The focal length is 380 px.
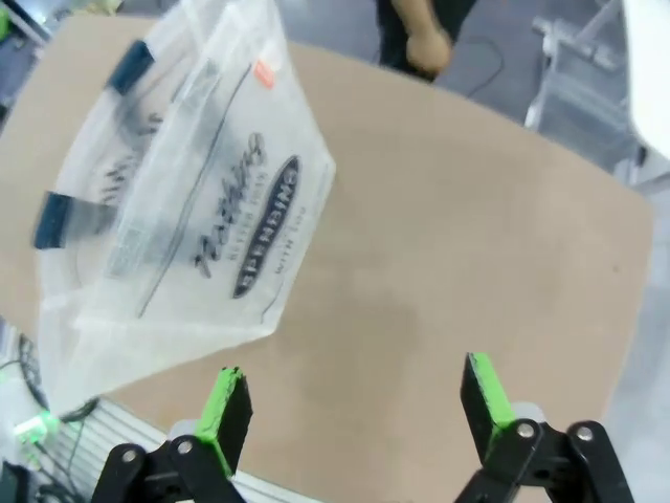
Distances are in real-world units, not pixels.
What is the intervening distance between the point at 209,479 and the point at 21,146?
2.648 ft

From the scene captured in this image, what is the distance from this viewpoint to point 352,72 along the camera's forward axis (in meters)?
0.53

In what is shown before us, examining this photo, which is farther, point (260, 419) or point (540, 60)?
point (540, 60)

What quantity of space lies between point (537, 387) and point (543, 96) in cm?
142.4

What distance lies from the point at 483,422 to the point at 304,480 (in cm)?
42.7

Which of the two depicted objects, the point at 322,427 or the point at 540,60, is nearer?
the point at 322,427

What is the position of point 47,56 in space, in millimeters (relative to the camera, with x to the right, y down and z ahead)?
(-653, -452, 576)

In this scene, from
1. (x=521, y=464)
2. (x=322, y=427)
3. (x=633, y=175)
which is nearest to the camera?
(x=521, y=464)

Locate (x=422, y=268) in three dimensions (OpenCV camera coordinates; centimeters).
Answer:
(10.5, 1.2, 47.9)

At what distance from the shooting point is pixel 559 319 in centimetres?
46.3

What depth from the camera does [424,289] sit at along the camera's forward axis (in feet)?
1.56

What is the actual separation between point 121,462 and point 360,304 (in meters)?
0.41

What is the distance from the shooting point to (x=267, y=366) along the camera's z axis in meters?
0.47

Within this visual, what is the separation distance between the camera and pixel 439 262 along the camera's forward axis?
0.48 m

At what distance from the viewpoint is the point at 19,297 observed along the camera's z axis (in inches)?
18.99

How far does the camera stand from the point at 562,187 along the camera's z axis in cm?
49.0

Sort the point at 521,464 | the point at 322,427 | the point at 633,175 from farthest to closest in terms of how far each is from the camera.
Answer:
the point at 633,175, the point at 322,427, the point at 521,464

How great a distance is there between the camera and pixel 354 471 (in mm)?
440

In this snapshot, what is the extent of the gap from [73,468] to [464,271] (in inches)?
32.86

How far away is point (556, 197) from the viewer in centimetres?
48.8

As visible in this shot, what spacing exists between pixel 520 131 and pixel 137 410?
0.69 meters

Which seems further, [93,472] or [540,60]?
[540,60]

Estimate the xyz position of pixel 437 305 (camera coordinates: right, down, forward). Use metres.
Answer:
(0.123, 0.059, 0.472)
